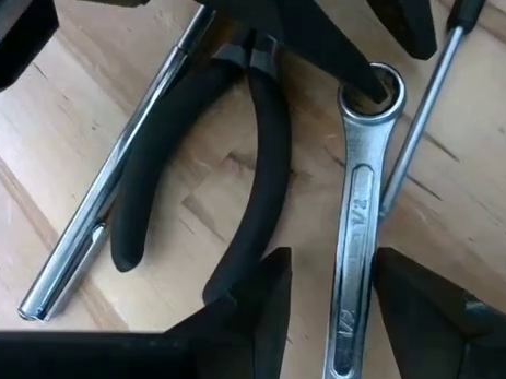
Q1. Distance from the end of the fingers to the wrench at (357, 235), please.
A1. It's 1.5 centimeters.

